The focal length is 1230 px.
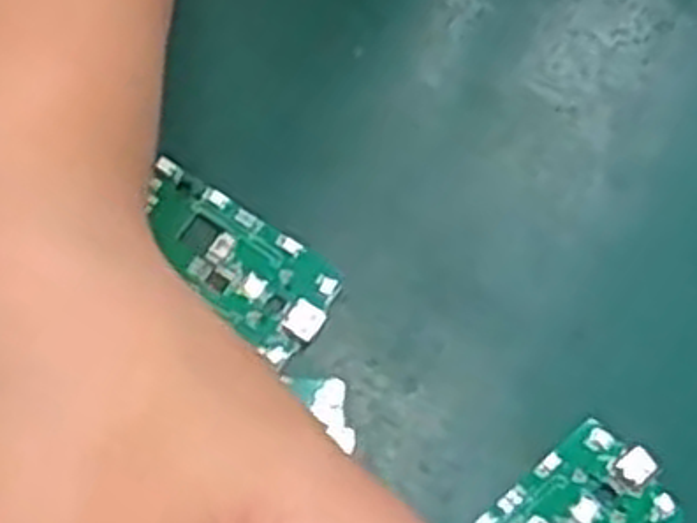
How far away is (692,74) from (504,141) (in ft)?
0.171

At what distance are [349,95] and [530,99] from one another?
4.7cm

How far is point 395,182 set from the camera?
12.22 inches

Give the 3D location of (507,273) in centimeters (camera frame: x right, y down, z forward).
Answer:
(3.9, 0.3, 30.6)

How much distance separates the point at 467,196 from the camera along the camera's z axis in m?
0.312

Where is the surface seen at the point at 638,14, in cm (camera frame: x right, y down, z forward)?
(7.5, -6.3, 32.7)

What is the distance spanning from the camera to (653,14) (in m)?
0.327

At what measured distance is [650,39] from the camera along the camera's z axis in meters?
0.326

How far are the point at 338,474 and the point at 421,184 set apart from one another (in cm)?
17.1

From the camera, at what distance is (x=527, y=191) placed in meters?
0.314

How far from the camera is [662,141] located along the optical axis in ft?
1.039

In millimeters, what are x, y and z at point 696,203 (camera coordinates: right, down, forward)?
(87, -14, 312)

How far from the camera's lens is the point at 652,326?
0.990ft

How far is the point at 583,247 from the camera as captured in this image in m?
0.309

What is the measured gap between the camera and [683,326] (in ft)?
0.989
